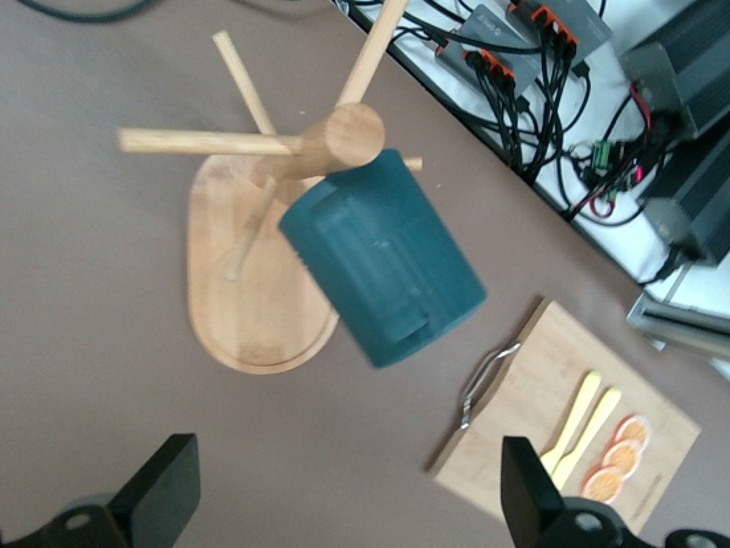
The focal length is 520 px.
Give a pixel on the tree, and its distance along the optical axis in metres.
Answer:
[240,305], 0.474 metres

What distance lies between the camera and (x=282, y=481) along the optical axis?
51.6 centimetres

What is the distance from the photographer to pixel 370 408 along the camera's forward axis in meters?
0.536

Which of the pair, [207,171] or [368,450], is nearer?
[207,171]

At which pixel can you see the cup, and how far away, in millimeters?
(380,258), 237 millimeters

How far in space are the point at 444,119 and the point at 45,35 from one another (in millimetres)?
352

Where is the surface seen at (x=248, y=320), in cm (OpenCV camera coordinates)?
(-10.7, 4.3, 47.8)

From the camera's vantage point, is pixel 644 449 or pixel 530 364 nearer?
pixel 530 364

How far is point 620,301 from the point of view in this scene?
0.623 m

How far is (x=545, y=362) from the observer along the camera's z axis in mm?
581

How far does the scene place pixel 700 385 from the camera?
690 mm

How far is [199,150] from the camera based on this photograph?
0.710ft

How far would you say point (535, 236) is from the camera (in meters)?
0.574

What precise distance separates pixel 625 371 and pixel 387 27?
1.825 feet

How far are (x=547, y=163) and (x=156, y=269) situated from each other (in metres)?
0.425

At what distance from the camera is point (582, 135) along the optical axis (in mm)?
587

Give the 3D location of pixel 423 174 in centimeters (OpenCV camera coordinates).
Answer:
(6.0, -10.2, 52.2)

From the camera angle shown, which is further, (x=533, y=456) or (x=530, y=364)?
(x=530, y=364)

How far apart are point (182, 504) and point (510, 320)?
0.487 meters
